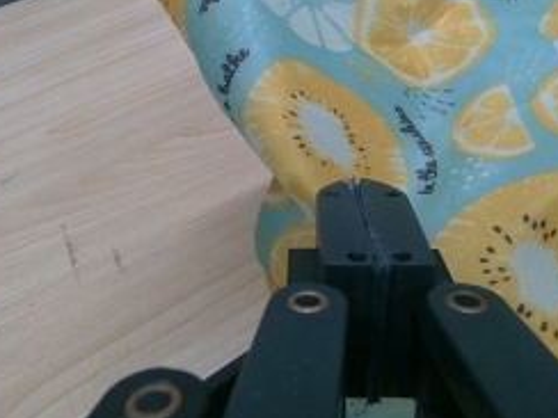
**Quick one: depth of the spot at (490, 295)? Use millimeters. Tell me briefly.**
72 mm or so.

**For the log: distance between the spot at (490, 295) and the spot at (21, 163)? Use millimeters. Tell me briefly.**
308 mm or so.

**Which of the spot at (410, 78) or the spot at (1, 49) is the shorter distance from the camera? Answer in a sentence.**
It's the spot at (410, 78).

**Give the depth of the spot at (76, 39) relative to the camera. Use millimeters. Tell me briefly.**
Somewhere near 387 mm.

**Measure the straight-line distance from the spot at (529, 343) to the spot at (410, 78). Use millimeters. Tell me briefly.**
Around 140 mm.

**Depth to the spot at (529, 343), please. Use millimeters. Answer in a sentence.**
The camera is 61 mm from the spot at (529, 343).

**What's the depth to the spot at (21, 163)? Use millimeters. Tell me briefly.**
About 312 mm from the camera.

